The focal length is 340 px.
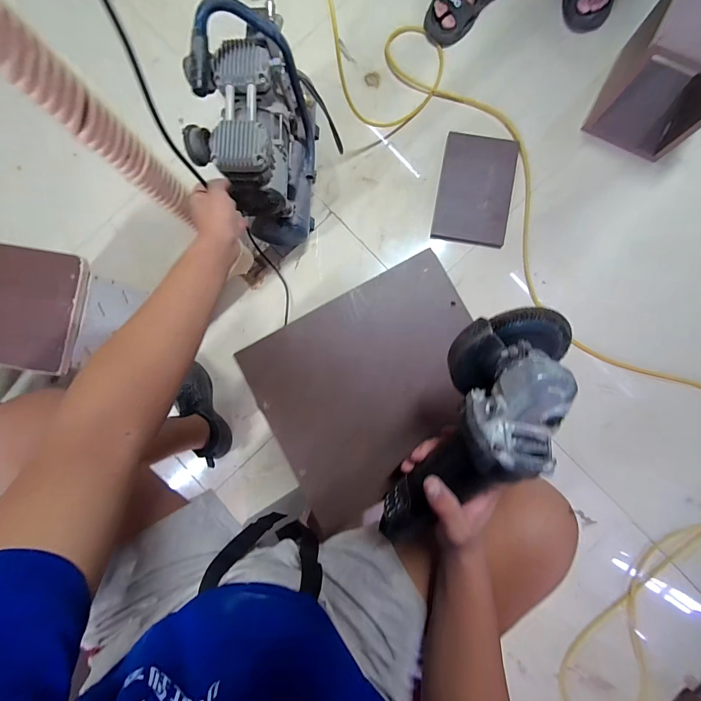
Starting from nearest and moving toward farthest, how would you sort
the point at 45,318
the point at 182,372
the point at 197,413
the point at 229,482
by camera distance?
the point at 182,372 < the point at 45,318 < the point at 197,413 < the point at 229,482

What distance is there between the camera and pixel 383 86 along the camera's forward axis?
99.0 centimetres

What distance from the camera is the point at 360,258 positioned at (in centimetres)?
95.7

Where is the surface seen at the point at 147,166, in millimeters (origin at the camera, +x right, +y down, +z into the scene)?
(-276, -250, 463)

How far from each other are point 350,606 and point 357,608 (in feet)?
0.04

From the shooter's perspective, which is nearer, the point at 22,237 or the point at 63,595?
the point at 63,595

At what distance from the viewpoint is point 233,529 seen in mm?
601

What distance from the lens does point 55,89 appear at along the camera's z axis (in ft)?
1.07

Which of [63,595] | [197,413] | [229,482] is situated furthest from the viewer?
[229,482]

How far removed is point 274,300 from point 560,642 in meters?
1.21

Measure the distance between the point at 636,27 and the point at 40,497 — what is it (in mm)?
1598

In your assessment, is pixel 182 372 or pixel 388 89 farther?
pixel 388 89

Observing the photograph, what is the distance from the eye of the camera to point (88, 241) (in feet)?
3.21

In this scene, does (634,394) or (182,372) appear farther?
(634,394)

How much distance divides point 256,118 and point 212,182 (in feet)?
0.85

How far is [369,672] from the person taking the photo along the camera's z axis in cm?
41.7

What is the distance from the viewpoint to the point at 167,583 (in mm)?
452

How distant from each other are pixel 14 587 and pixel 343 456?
301 millimetres

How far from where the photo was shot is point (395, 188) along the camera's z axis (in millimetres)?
933

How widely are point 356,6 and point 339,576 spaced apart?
1430 mm

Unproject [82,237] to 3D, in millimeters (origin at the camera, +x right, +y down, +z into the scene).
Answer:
(-779, -329, 986)

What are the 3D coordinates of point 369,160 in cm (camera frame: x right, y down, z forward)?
(5.4, -53.8, 96.5)

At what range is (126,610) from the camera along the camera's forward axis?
0.44m
